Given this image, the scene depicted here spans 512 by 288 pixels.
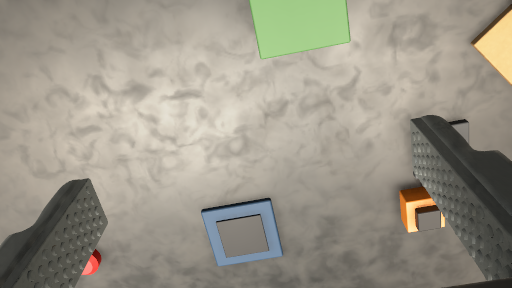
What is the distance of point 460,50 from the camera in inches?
20.31

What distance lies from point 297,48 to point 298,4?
0.04m

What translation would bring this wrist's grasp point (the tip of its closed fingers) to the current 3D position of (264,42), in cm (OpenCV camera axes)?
(1.0, -10.9, 27.1)

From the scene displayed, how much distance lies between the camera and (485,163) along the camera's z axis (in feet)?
0.36

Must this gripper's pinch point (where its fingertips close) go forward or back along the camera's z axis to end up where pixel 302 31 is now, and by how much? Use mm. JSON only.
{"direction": "forward", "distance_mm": 266}

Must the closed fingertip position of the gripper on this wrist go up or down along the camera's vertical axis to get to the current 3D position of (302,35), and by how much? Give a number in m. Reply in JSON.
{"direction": "up", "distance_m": 0.115}

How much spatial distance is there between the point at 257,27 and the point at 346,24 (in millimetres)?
85

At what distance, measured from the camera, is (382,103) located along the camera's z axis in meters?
0.55

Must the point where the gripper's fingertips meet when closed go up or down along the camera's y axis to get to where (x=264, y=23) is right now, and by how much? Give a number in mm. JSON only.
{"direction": "up", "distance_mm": 126}

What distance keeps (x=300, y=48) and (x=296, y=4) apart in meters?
0.04

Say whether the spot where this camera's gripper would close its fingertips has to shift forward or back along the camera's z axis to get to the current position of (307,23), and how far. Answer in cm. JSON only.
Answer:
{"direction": "forward", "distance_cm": 26.3}

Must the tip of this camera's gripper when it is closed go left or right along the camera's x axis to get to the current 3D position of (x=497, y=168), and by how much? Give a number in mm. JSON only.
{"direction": "right", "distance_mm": 61}

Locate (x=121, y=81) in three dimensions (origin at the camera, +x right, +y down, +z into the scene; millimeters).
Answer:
(-165, -77, 534)

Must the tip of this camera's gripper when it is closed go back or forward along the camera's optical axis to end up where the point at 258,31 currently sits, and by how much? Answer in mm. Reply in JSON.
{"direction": "forward", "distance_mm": 266}

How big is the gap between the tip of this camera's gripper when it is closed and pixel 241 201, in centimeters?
46.1

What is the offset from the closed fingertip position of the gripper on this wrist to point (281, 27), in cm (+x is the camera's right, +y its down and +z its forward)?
(2.6, -12.2, 26.4)

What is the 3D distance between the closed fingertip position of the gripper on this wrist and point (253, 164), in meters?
0.43

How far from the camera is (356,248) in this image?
64.2 centimetres

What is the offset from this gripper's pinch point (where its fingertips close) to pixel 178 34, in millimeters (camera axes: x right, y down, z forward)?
(-89, -139, 357)

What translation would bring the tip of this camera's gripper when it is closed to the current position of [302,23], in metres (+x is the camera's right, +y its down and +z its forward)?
(0.046, -0.125, 0.263)
